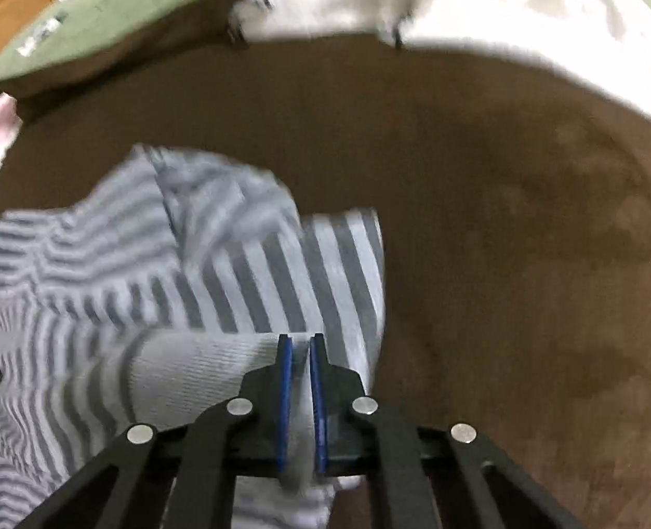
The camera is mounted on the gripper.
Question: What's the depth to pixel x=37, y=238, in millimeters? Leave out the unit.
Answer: 225

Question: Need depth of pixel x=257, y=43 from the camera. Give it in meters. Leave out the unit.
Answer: 0.344

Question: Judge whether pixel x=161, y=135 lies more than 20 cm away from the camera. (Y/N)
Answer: Y

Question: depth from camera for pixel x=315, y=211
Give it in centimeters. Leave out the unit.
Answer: 21.7

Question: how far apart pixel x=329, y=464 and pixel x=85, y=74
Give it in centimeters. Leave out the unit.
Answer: 63.3

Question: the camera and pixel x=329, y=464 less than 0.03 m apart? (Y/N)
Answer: N

